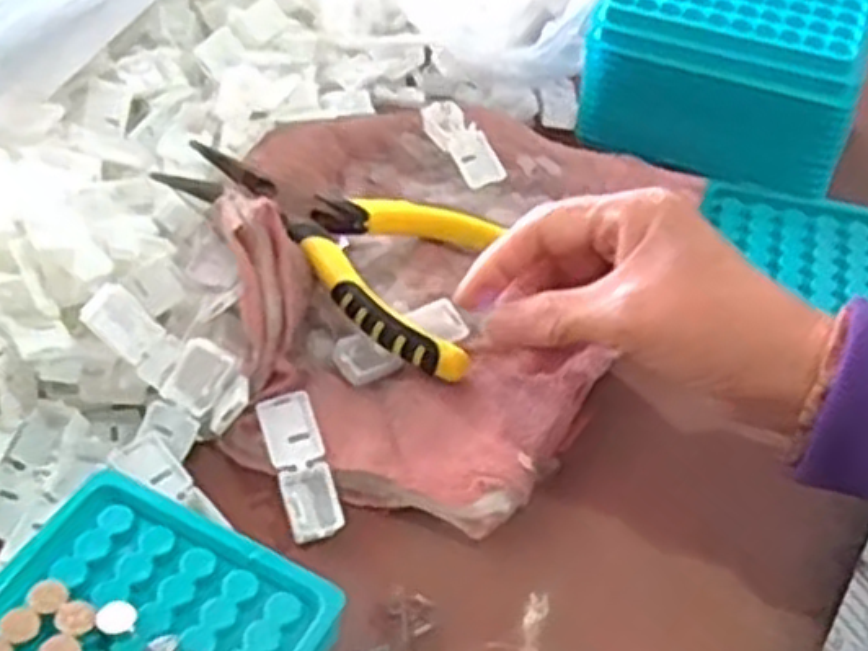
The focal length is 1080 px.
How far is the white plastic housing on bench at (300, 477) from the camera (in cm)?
40.7
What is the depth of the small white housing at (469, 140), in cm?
54.0
